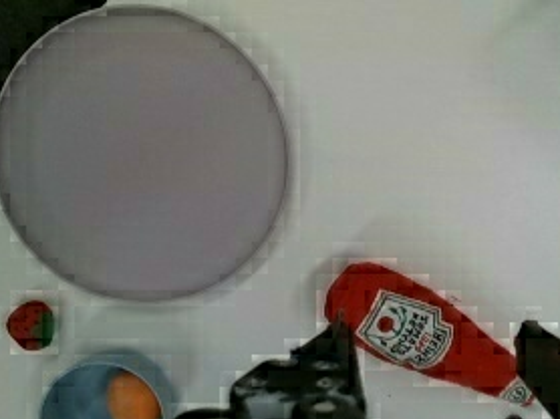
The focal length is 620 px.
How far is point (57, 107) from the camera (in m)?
0.491
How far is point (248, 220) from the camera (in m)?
0.515
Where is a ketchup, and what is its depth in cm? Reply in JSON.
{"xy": [422, 337], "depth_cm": 50.4}
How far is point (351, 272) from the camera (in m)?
0.512
